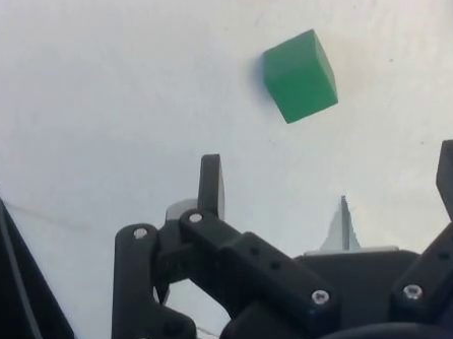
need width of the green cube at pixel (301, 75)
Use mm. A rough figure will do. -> About 58 mm.
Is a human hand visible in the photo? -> No, there is no human hand visible in the photo.
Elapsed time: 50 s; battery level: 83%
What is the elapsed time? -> 50 s
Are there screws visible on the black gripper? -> Yes, there are.
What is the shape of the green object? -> A cube
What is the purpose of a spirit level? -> A spirit level is used to check whether a surface is horizontal or vertical.
